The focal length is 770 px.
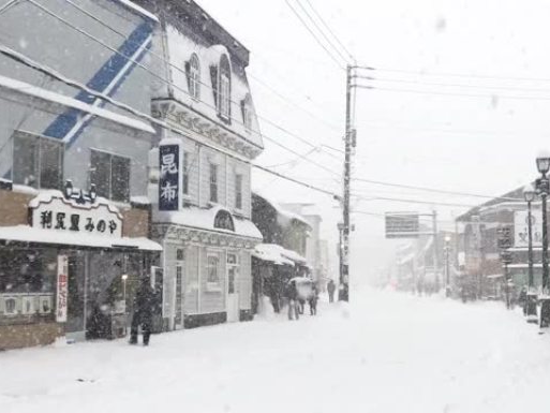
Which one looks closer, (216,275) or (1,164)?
(1,164)

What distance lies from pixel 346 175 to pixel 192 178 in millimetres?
15629

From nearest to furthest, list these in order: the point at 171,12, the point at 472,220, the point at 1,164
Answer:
the point at 1,164 → the point at 171,12 → the point at 472,220

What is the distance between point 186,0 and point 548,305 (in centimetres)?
1480

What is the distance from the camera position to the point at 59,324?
18.6 meters

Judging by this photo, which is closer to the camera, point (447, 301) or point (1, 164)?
point (1, 164)

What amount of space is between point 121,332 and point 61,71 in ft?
23.3

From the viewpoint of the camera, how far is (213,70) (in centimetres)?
2791

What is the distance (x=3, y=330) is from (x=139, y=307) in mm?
3126

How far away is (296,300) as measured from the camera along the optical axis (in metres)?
31.5

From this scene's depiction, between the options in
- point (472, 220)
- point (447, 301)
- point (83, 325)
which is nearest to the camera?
point (83, 325)

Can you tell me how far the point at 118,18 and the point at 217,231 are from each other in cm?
830

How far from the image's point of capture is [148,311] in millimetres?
18506

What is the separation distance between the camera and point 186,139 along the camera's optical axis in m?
25.3

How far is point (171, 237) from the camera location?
24.1 metres

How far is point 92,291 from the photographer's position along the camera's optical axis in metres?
20.7

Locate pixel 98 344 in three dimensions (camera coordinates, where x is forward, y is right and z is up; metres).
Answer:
(18.79, -4.29, -3.35)

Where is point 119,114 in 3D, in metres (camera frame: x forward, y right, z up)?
(21.43, -4.30, 2.55)

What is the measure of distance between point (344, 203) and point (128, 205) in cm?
2005

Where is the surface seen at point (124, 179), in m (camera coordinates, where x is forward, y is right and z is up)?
(21.88, -4.24, 0.76)

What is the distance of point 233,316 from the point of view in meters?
30.0

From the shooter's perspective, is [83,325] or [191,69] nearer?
[83,325]

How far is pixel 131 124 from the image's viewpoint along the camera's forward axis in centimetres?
2175
